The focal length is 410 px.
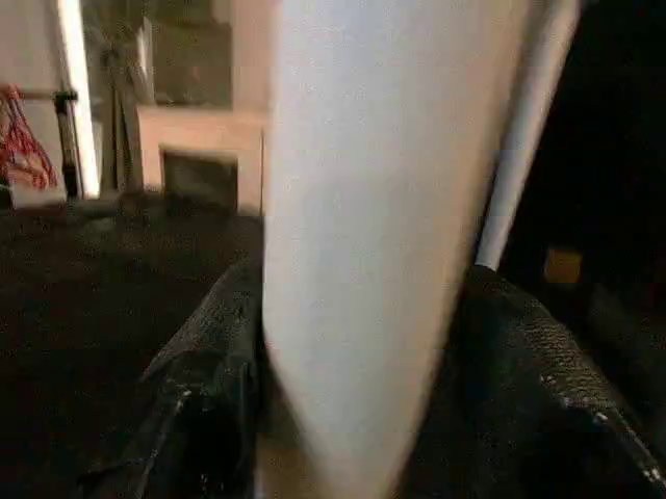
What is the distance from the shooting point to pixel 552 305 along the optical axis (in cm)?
64.3

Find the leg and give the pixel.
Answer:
[376, 229]
